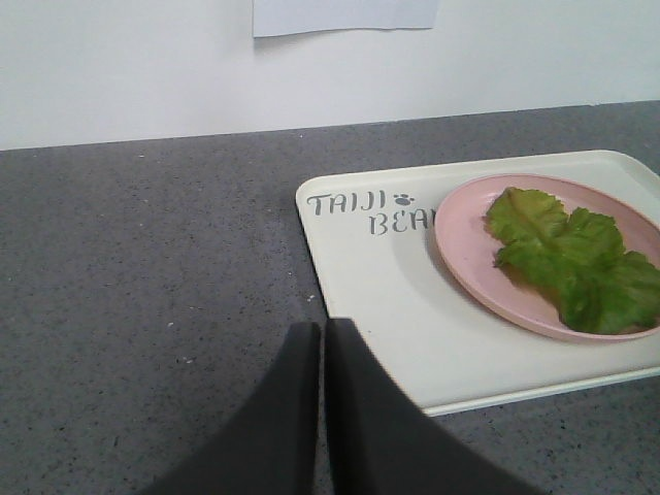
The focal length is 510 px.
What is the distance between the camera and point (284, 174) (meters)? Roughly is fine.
Its depth is about 0.54 meters.
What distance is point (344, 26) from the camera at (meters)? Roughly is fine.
Point (344, 26) sits about 0.55 meters away.
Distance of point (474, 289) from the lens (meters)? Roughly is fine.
Depth: 0.39 meters.
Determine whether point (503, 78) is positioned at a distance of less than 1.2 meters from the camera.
Yep.
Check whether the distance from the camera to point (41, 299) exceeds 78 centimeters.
Nope.
